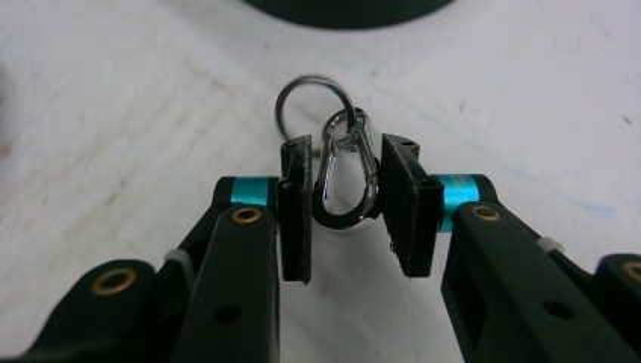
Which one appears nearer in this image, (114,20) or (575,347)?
(575,347)

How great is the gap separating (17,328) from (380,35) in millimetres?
173

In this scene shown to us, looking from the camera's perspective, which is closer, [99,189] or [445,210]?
[445,210]

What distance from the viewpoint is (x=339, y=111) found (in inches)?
5.10

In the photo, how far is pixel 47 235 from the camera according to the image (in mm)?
119

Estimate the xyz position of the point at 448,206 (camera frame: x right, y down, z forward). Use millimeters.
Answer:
(30, 6, 77)

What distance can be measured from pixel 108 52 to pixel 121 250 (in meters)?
0.10

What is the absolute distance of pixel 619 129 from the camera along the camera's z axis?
0.12m

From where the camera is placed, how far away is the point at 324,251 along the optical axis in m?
0.11

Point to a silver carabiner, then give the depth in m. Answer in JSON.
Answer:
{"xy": [346, 182], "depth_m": 0.113}

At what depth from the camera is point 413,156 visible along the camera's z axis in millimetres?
89

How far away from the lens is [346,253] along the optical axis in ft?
0.36

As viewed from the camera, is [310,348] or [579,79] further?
[579,79]

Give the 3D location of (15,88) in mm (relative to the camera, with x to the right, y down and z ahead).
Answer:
(-135, -41, 145)

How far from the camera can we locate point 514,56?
5.40 inches

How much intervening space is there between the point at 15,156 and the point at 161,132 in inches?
2.35

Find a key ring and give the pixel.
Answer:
(313, 103)

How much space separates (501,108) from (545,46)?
0.04 metres

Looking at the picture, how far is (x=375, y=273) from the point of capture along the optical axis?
10.8cm
